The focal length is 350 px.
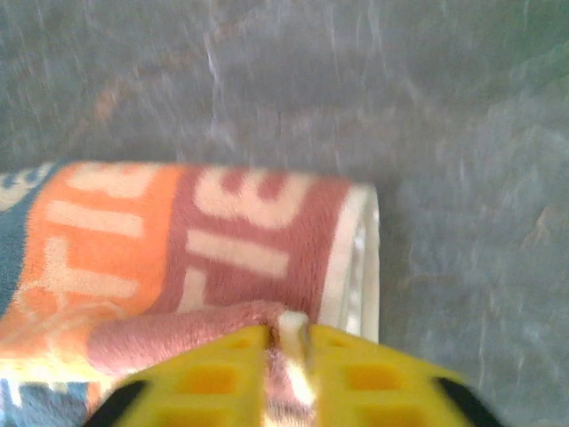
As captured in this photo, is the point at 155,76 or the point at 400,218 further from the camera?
the point at 155,76

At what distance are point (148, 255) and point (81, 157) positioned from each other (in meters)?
0.088

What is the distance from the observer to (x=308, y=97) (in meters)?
0.139

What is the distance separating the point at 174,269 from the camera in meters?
0.119

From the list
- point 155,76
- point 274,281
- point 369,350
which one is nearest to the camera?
point 369,350

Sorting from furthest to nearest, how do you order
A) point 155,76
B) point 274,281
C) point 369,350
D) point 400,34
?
1. point 155,76
2. point 400,34
3. point 274,281
4. point 369,350

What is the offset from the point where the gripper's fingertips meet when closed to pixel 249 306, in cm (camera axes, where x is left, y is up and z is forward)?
(1.1, 0.8, 0.5)

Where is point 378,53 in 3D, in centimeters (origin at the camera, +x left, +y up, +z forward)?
(-3.4, 5.9, 13.0)

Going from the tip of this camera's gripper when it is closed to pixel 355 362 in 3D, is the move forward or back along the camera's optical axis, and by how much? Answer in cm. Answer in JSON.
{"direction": "back", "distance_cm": 2.3}

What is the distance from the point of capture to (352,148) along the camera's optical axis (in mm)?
134

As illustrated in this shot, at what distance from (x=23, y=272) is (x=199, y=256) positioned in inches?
2.95

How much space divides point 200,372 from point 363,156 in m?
0.094

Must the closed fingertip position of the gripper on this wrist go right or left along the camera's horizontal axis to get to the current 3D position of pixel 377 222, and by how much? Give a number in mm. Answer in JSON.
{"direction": "right", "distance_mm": 30}

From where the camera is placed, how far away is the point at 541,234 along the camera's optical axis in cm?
11.6

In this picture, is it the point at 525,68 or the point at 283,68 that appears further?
the point at 283,68

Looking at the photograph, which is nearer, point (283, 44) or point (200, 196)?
point (200, 196)

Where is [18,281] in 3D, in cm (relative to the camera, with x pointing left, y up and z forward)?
(10.4, -2.7, 13.3)

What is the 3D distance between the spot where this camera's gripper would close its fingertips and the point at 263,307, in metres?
0.011

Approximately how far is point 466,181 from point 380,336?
0.066 meters

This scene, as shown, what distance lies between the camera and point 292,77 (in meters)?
0.140

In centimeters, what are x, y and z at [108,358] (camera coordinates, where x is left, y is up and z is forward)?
(5.7, -4.7, 10.9)

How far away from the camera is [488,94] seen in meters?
0.119

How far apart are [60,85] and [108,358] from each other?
0.475 ft

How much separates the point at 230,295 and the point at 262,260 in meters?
0.016

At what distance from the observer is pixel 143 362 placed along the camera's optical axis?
0.339 feet

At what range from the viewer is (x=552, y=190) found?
11.4cm

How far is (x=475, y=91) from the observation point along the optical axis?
0.121 metres
